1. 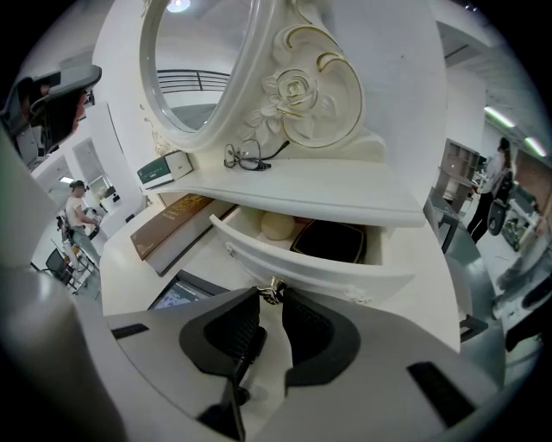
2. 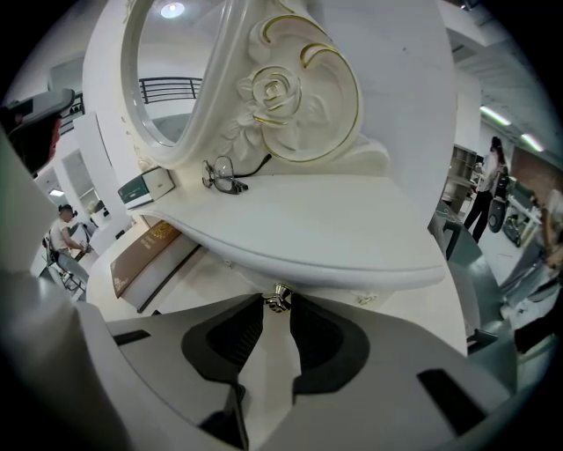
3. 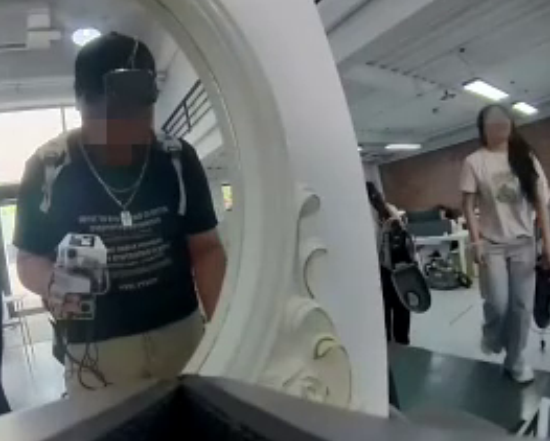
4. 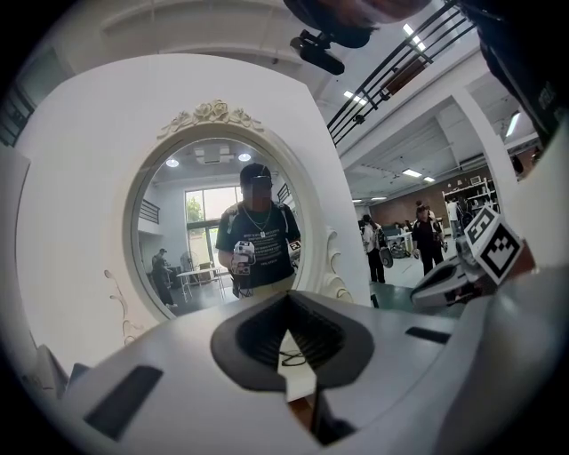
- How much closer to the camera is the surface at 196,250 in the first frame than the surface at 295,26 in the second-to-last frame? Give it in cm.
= 25.8
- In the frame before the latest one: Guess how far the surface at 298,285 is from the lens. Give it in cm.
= 35.9
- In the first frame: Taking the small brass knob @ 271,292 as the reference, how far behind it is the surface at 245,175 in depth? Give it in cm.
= 8.4
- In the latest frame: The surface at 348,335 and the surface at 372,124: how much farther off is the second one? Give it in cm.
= 175.5
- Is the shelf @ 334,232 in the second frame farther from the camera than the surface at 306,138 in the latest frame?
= no
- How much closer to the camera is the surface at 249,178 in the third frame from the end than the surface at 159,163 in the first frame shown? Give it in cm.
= 7.5
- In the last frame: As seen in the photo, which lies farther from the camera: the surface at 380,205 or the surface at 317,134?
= surface at 380,205
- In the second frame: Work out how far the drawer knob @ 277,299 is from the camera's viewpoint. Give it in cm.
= 9.9
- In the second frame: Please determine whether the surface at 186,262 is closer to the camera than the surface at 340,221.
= no
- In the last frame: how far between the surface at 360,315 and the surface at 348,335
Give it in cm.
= 1.9
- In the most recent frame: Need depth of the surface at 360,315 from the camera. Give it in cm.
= 6.1
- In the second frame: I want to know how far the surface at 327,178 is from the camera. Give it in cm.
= 14.9
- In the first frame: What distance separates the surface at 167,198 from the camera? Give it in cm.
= 35.6
